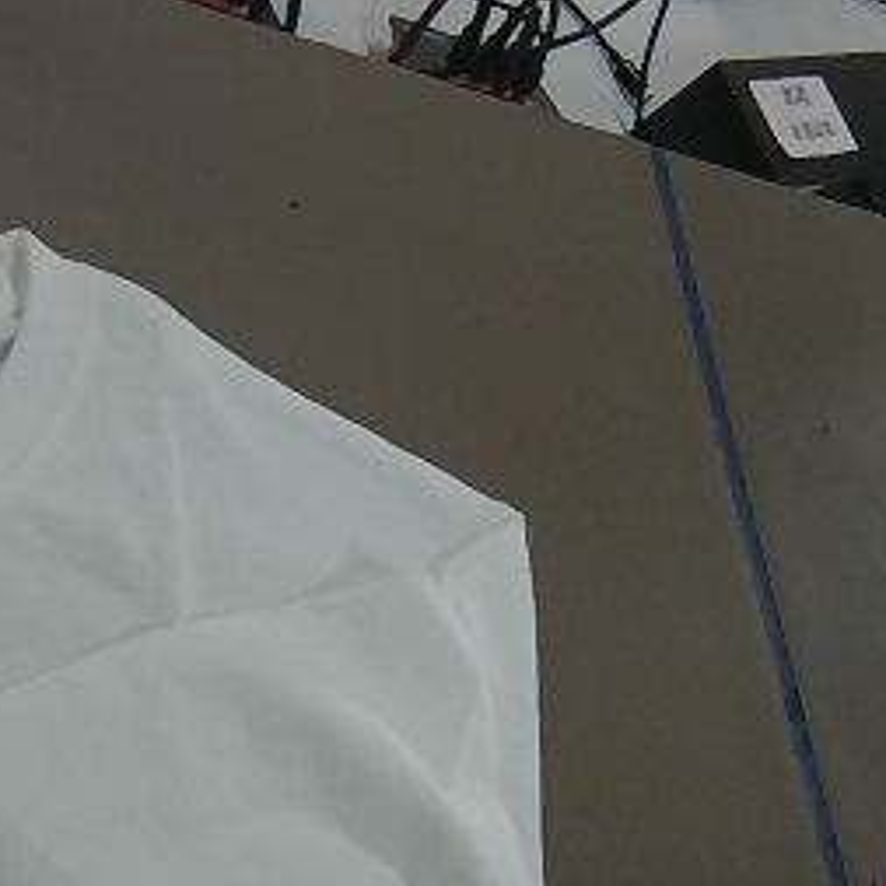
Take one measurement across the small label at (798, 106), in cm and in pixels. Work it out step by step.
Actual span ~ 5.0 cm
Opposite edges: (783, 77), (823, 155)
Apparent span = sqrt((823 - 783)**2 + (155 - 77)**2) = 88 px
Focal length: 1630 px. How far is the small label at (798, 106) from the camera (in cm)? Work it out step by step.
Depth = focal length * actual span / apparent span = 1630 * 5.0 / 88 = 92.6 cm
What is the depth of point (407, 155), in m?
0.638
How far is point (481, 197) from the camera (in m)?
0.655
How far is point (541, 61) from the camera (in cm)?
80.8
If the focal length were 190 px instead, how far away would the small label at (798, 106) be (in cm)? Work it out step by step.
Depth = focal length * actual span / apparent span = 190 * 5.0 / 88 = 10.8 cm
